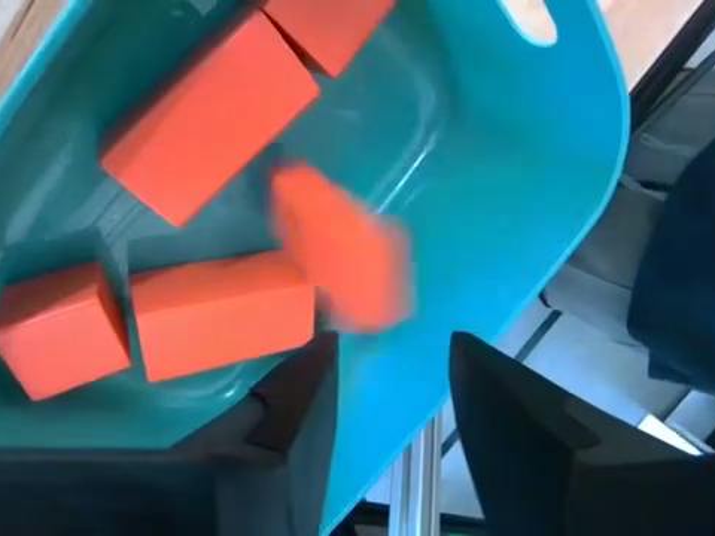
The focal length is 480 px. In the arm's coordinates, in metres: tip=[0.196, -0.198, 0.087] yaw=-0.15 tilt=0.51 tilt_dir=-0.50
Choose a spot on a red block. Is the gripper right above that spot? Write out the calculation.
Red block: pixel (224, 310)
Going straight down, the gripper lands at: (264, 209)
Gap right in the picture ≈ -0.026 m
Gap up in the picture ≈ -0.024 m
Picture right, in the arm's axes = (cos(yaw), sin(yaw)) = (cos(-0.15), sin(-0.15)) = (0.989, -0.149)
Picture up, in the arm's axes = (-sin(yaw), cos(yaw)) = (0.149, 0.989)
Move = gap right × picture right + gap up × picture up = -0.026 × (0.989, -0.149) + (-0.024) × (0.149, 0.989) = (-0.029, -0.020) m
Target = tip + move = (0.196, -0.198) + (-0.029, -0.020) = (0.167, -0.218) m
Distance to move = √((-0.029)² + (-0.020)²) = 0.035 m
Lined up (within 0.02 m)? 0.035 ≥ 0.02, so no
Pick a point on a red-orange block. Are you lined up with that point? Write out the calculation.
Red-orange block: pixel (58, 329)
Going straight down, the gripper lands at: (264, 209)
Gap right in the picture ≈ -0.076 m
Gap up in the picture ≈ -0.019 m
Picture right, in the arm's axes = (cos(yaw), sin(yaw)) = (cos(-0.15), sin(-0.15)) = (0.989, -0.149)
Picture up, in the arm's axes = (-sin(yaw), cos(yaw)) = (0.149, 0.989)
Move = gap right × picture right + gap up × picture up = -0.076 × (0.989, -0.149) + (-0.019) × (0.149, 0.989) = (-0.078, -0.007) m
Target = tip + move = (0.196, -0.198) + (-0.078, -0.007) = (0.118, -0.205) m
Distance to move = √((-0.078)² + (-0.007)²) = 0.078 m
Lined up (within 0.02 m)? 0.078 ≥ 0.02, so no
